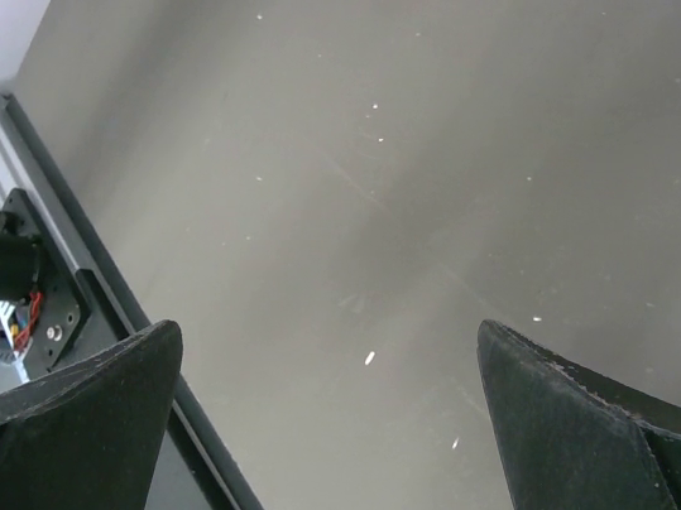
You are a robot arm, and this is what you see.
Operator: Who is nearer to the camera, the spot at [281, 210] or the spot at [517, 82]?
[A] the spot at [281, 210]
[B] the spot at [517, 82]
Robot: [B] the spot at [517, 82]
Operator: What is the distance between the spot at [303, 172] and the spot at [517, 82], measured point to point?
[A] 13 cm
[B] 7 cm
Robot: [A] 13 cm
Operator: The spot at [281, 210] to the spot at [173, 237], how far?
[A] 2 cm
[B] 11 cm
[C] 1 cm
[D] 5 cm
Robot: [B] 11 cm
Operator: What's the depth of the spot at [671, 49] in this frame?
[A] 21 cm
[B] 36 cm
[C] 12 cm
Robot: [A] 21 cm
